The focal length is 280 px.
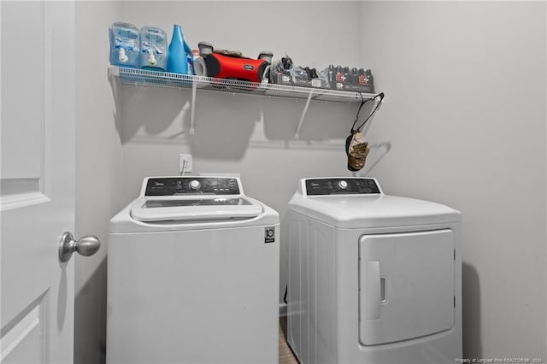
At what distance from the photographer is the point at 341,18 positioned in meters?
2.29

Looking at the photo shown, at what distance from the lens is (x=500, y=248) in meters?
1.30

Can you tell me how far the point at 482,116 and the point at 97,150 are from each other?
1893mm

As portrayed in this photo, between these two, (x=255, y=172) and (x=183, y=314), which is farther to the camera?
(x=255, y=172)

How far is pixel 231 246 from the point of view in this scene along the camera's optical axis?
1.17 meters

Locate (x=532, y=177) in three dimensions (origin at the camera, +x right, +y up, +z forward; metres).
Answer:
(1.10, 0.02, 1.18)

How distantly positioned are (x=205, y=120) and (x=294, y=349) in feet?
5.26

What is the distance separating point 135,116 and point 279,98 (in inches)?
40.4

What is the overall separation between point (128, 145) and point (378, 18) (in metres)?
2.04

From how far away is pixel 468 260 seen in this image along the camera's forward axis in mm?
1462

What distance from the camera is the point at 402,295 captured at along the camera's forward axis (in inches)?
47.7

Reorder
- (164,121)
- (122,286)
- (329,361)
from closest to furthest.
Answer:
(122,286), (329,361), (164,121)

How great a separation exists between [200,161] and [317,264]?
1.09 m

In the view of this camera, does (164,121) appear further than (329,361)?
Yes

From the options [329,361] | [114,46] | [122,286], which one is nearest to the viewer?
[122,286]

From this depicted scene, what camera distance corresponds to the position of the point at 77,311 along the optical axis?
1.14 metres

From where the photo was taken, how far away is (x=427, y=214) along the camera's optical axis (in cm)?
126

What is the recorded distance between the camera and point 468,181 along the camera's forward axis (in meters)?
1.44

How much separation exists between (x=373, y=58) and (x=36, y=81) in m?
2.21

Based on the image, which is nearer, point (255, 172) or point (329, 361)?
point (329, 361)

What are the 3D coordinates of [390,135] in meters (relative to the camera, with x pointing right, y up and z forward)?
(0.84, 0.33, 1.99)

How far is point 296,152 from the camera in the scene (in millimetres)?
2176

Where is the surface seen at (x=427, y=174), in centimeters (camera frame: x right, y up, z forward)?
(94, 4, 168)
